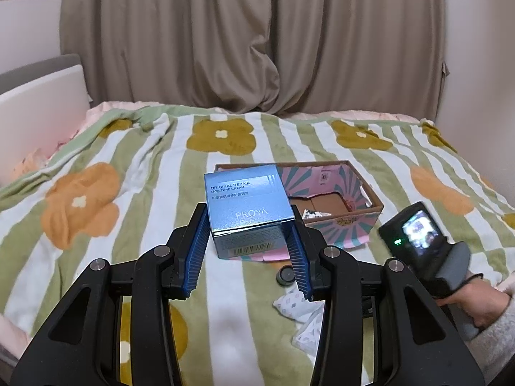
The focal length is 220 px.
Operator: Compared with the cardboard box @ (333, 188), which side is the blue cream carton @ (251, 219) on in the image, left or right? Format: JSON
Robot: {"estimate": "left"}
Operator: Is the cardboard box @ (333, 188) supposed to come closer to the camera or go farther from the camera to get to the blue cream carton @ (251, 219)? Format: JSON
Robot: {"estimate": "closer"}
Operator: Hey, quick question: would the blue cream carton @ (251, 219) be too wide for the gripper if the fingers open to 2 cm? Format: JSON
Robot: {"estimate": true}
